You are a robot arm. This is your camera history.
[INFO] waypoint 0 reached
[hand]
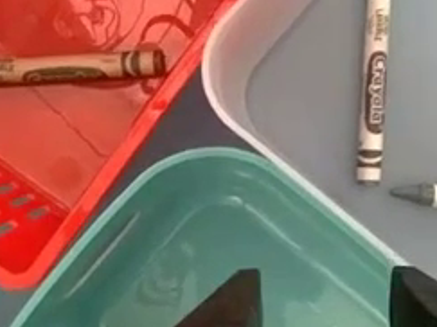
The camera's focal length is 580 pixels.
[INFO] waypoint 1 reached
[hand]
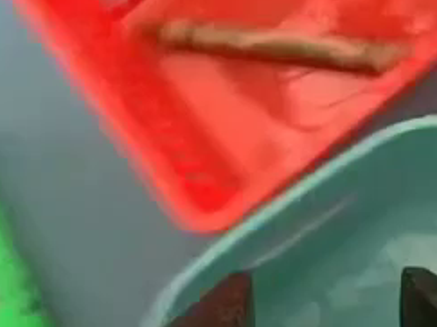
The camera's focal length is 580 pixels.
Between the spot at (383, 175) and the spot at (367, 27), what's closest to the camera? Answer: The spot at (383, 175) is nearer the lens.
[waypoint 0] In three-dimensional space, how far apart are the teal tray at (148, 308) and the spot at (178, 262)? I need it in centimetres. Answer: My estimate is 2.0 cm.
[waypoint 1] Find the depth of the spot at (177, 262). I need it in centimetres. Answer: It's about 19.4 cm away.
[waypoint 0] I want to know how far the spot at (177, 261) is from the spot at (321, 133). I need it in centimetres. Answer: Just about 6.9 cm.
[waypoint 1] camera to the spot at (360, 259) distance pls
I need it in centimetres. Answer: 17.6 cm or so.
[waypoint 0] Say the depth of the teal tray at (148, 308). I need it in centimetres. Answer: About 21.1 cm from the camera.
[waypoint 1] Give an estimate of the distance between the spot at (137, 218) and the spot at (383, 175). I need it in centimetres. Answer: It comes to 9.2 cm.
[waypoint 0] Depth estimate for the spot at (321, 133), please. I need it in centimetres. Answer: Close to 21.0 cm.
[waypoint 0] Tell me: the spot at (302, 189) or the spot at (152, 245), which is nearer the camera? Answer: The spot at (302, 189), by the look of it.
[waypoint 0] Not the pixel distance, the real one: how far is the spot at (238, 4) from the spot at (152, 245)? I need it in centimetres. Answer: 9.5 cm or so.
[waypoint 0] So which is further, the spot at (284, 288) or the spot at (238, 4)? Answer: Looks like the spot at (284, 288).
